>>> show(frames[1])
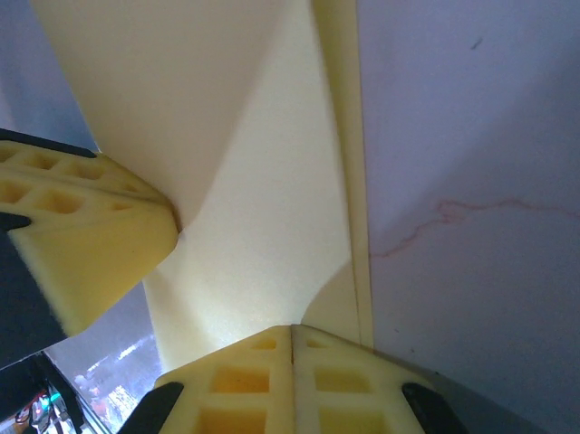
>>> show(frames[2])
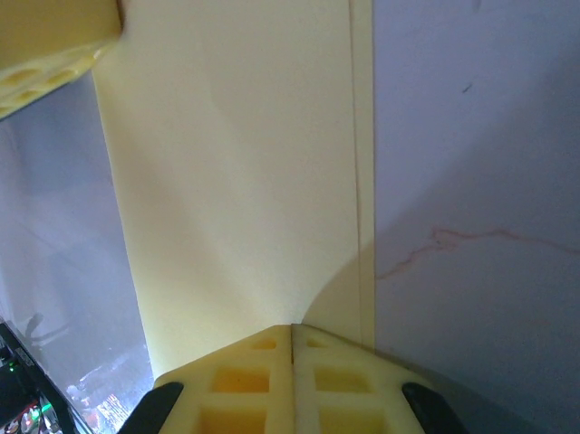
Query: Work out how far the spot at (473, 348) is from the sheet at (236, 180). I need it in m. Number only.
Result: 0.062
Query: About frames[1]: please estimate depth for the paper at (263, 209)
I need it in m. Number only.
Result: 0.084
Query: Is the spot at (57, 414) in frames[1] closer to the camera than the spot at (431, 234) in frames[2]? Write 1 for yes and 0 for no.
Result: 0
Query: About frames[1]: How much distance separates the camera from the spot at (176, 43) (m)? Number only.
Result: 0.084
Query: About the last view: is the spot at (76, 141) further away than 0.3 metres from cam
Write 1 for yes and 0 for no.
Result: 0
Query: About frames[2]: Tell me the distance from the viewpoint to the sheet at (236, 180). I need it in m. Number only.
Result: 0.089
